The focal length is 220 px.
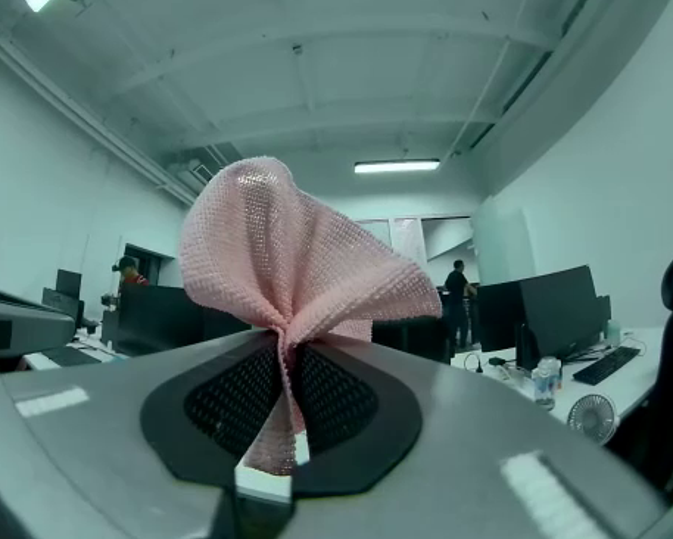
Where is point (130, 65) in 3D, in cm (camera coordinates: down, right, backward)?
(-208.9, -212.3, -106.5)

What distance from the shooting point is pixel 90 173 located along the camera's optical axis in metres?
1.53

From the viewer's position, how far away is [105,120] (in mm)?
1398

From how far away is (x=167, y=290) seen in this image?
85.1 centimetres

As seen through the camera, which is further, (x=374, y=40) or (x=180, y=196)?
(x=180, y=196)

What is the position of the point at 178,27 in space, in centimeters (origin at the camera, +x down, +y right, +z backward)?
(-212.8, -132.6, -91.0)

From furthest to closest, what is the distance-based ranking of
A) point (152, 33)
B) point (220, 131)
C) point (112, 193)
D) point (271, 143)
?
1. point (271, 143)
2. point (220, 131)
3. point (112, 193)
4. point (152, 33)

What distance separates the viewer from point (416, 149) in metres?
3.54

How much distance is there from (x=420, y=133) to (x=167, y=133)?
413.8 centimetres

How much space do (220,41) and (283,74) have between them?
2.870 feet

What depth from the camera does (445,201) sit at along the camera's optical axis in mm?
3521

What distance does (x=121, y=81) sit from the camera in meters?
1.15

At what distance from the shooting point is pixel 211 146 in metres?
2.98

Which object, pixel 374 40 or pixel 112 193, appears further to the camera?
pixel 112 193

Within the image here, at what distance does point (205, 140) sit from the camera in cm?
259.1

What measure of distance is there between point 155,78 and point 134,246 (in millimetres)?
2391

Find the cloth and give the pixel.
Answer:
(290,252)

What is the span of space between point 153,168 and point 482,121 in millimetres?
4863
